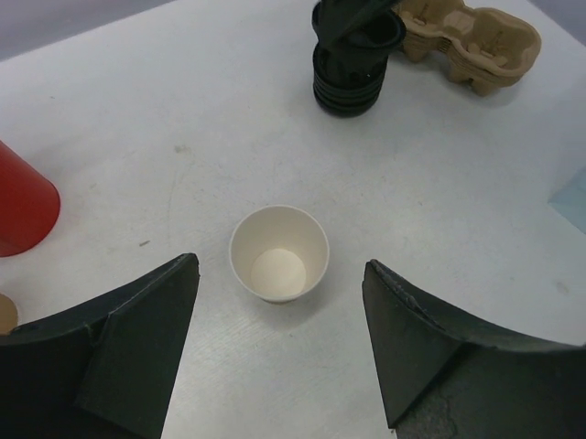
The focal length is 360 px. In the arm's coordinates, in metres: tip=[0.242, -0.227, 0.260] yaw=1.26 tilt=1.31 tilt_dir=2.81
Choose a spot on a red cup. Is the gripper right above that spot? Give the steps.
Red cup: pixel (29, 198)
Going straight down, the gripper lands at: (271, 338)
Error right in the picture ≈ -0.254 m
Error up in the picture ≈ 0.125 m
Picture right, in the arm's axes = (cos(yaw), sin(yaw)) = (cos(1.26), sin(1.26)) = (0.306, 0.952)
Picture up, in the arm's axes = (-sin(yaw), cos(yaw)) = (-0.952, 0.306)
Move = error right · picture right + error up · picture up = -0.254 · (0.306, 0.952) + 0.125 · (-0.952, 0.306) = (-0.197, -0.204) m
Goal = tip + move = (0.242, -0.227) + (-0.197, -0.204) = (0.045, -0.431) m
Distance to move = √((-0.197)² + (-0.204)²) = 0.284 m
Lined up (within 0.02 m)? 0.284 ≥ 0.02, so no
